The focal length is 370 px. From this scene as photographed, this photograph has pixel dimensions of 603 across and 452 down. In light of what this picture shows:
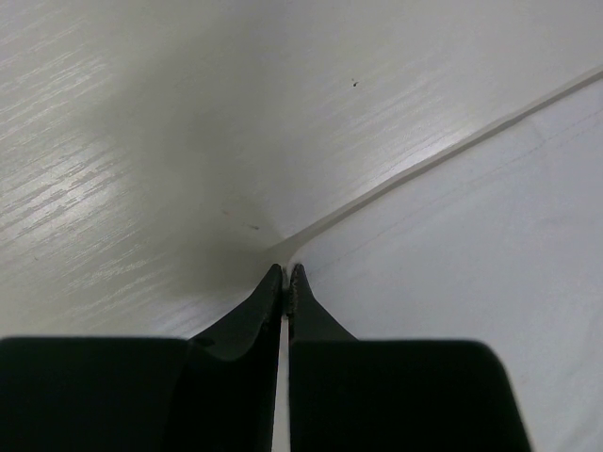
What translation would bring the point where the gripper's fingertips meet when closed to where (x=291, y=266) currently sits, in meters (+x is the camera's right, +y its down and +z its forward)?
(0.002, -0.002, 0.001)

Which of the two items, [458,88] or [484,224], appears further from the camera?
[484,224]

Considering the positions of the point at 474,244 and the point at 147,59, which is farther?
the point at 474,244

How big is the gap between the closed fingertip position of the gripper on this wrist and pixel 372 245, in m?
0.039

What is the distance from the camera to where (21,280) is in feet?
0.402

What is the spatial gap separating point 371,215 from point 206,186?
6.7cm

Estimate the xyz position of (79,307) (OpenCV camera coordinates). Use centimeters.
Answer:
(-7.9, 2.8, 13.1)

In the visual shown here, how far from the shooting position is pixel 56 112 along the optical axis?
11.0cm

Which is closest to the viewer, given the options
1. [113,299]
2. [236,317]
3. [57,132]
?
[236,317]

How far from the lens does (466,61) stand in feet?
0.468

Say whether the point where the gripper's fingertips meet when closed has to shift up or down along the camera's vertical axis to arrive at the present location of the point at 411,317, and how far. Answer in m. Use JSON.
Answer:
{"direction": "down", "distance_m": 0.026}

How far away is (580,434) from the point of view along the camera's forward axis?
0.267 m

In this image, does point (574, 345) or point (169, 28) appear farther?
point (574, 345)

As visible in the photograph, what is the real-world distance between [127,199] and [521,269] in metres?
0.187

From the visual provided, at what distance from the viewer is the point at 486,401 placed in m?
0.030

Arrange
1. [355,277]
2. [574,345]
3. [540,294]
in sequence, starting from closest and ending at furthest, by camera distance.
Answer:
[355,277] < [540,294] < [574,345]

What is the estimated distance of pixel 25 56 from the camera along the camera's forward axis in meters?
0.103

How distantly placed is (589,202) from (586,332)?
90 millimetres

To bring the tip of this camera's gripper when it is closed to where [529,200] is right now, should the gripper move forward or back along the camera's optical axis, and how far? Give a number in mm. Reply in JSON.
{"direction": "forward", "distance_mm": 26}

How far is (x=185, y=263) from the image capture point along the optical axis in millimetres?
137

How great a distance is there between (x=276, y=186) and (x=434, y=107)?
0.070 metres

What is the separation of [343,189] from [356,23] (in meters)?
0.059

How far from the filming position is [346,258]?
0.513 ft

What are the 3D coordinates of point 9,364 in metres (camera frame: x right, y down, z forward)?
(-0.026, 0.012, 0.032)

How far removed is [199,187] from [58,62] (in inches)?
2.11

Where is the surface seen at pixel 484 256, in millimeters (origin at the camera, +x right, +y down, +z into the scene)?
(89, 13, 179)

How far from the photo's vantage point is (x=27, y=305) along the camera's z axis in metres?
0.126
